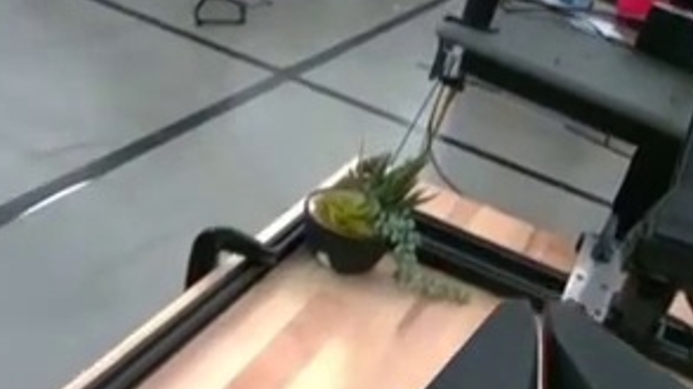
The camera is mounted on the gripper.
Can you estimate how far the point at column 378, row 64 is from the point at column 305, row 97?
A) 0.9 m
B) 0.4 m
B
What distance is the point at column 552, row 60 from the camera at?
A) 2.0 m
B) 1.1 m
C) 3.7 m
B
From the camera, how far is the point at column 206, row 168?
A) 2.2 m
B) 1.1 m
A
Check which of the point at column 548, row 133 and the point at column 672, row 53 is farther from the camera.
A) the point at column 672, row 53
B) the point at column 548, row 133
B
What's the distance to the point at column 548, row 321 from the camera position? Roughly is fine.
0.1 m
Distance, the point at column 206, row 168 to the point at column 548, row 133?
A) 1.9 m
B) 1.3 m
B
